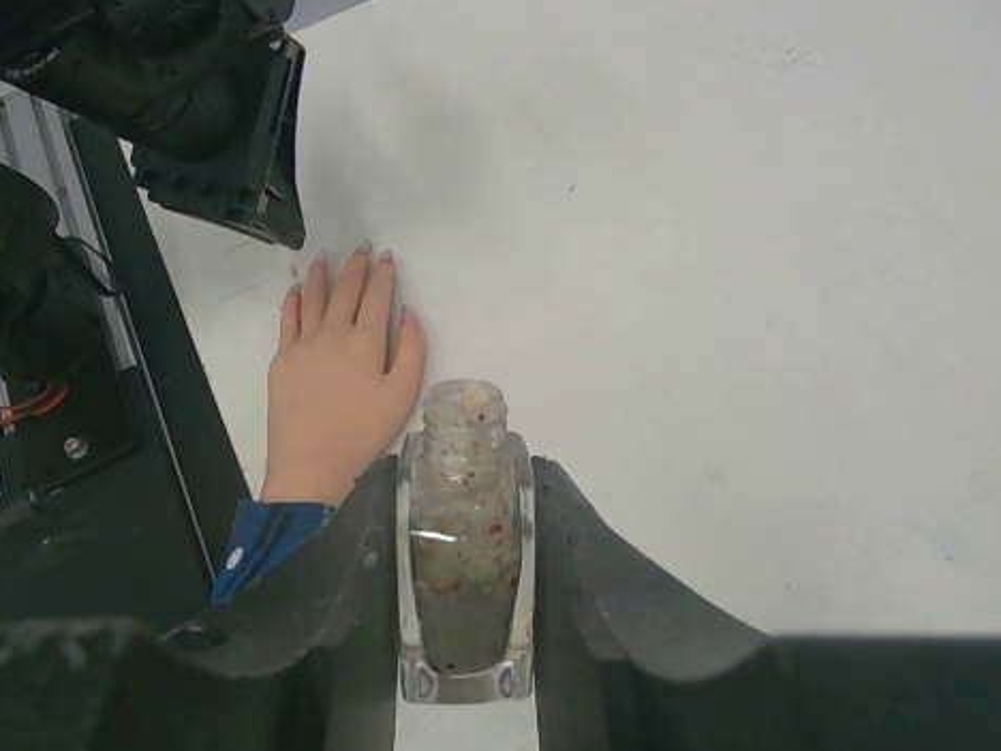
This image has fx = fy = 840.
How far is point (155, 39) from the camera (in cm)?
32.1
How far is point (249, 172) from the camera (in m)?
0.41
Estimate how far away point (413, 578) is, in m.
0.12
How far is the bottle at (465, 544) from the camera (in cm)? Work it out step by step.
Actual size ≈ 4.8 cm
Opposite edges: (465, 381), (465, 702)
Size in pixels = 702 - 381 = 321 px
Distance from the camera = focal length * actual size / size in pixels = 840 * 4.8 / 321 = 12.6 cm
